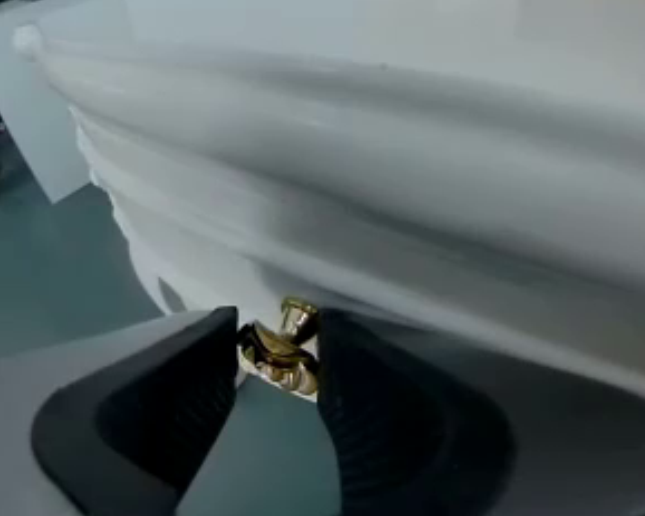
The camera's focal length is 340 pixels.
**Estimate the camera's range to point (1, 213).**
around 43.6 inches

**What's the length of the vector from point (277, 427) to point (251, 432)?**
around 2.0 inches

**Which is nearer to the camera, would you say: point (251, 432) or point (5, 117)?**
point (251, 432)

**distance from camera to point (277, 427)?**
around 26.3 inches

